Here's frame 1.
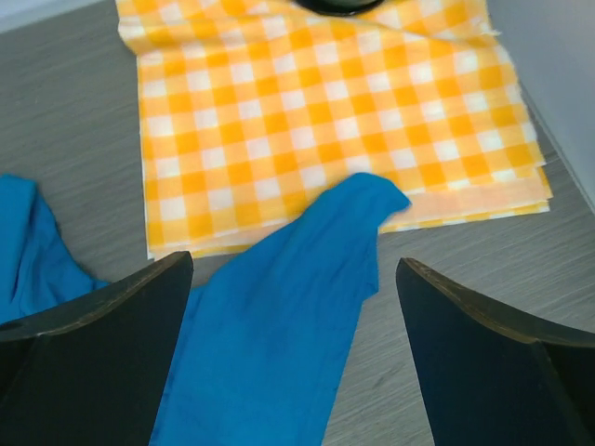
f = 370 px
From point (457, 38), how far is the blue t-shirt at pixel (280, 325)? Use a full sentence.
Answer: As the crow flies, point (457, 38) to the blue t-shirt at pixel (280, 325) is 40.0 centimetres.
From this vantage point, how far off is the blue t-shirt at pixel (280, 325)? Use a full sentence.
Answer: The photo places the blue t-shirt at pixel (280, 325) at a depth of 35.4 centimetres.
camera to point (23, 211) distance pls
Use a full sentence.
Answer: The distance from the camera to point (23, 211) is 37.4 centimetres.
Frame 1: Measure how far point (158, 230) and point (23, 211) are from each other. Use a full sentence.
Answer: Point (158, 230) and point (23, 211) are 13.7 centimetres apart.
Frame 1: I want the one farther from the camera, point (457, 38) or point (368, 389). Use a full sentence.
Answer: Of point (457, 38) and point (368, 389), the more distant from the viewpoint is point (457, 38).
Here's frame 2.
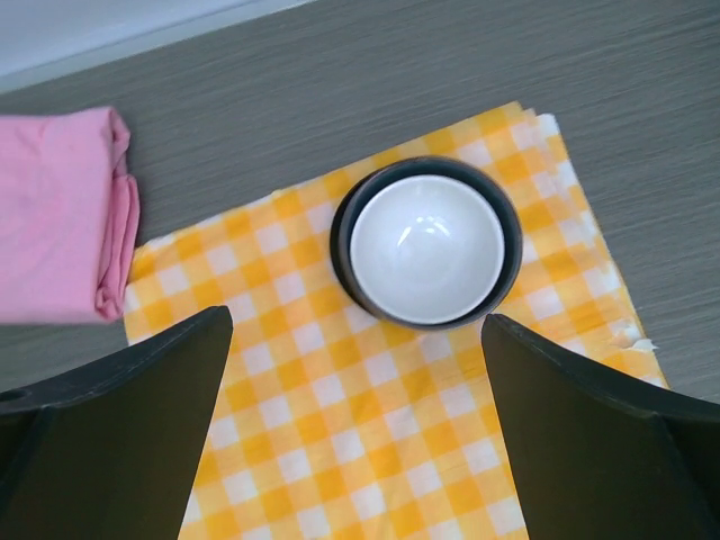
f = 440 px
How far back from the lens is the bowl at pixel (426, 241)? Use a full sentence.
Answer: The bowl at pixel (426, 241) has a depth from the camera of 36.9 centimetres.
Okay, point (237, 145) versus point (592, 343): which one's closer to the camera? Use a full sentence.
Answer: In the depth comparison of point (237, 145) and point (592, 343), the closer one is point (592, 343).
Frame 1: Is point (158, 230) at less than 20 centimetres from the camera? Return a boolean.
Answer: false
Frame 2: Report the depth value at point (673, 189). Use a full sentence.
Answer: Seen from the camera, point (673, 189) lies at a depth of 39.2 centimetres.
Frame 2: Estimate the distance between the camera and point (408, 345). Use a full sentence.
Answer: Along the camera's viewing axis, point (408, 345) is 39.3 centimetres out.
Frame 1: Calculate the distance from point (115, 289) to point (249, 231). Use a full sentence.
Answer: In the real scene, point (115, 289) and point (249, 231) are separated by 29.0 centimetres, point to point.
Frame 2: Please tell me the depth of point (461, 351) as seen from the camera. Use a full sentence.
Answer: From where the picture was taken, point (461, 351) is about 38.7 centimetres away.
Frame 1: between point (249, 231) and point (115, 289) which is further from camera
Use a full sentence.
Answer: In terms of distance to the camera, between point (249, 231) and point (115, 289) the larger belongs to point (249, 231).
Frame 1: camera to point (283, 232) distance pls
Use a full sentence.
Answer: The camera sees point (283, 232) at a depth of 38.5 centimetres.
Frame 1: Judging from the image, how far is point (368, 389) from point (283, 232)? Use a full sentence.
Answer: The straight-line distance between point (368, 389) and point (283, 232) is 17.9 centimetres.
